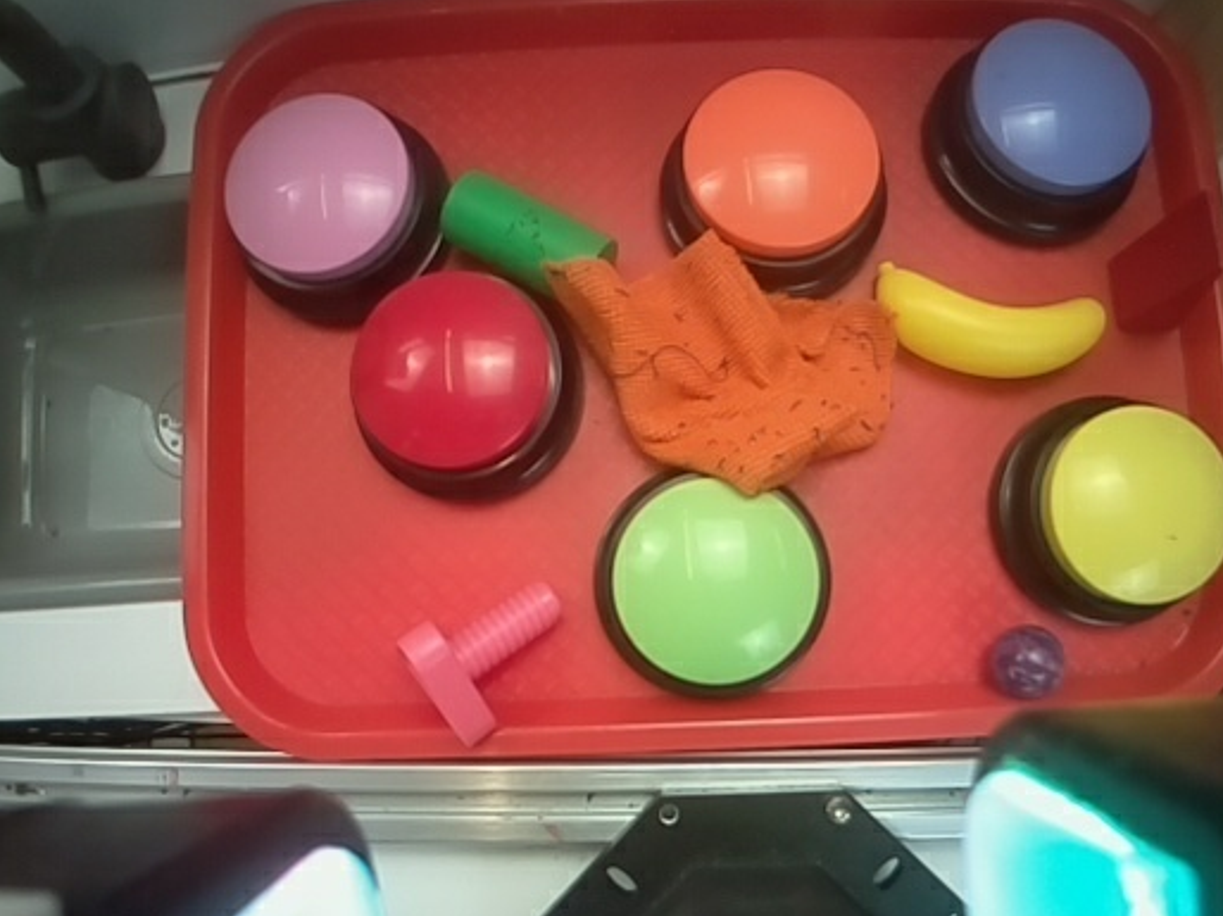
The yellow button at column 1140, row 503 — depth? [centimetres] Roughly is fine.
27 cm
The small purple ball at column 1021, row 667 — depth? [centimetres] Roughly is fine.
28 cm
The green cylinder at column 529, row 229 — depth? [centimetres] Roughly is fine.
27 cm
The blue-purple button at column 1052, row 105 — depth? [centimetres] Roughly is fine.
28 cm
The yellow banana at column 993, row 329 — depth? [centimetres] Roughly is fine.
28 cm
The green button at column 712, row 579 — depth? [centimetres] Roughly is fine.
26 cm
